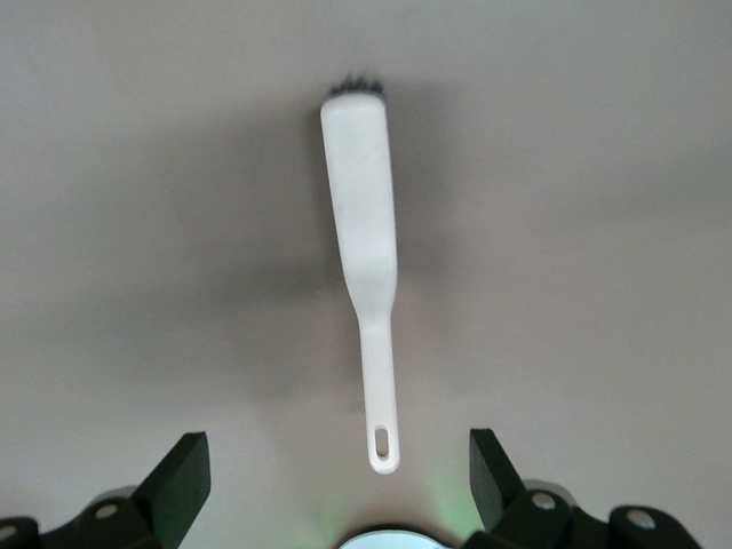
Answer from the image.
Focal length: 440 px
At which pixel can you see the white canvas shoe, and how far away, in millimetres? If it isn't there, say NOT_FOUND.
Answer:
NOT_FOUND
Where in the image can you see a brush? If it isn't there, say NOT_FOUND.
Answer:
(364, 229)
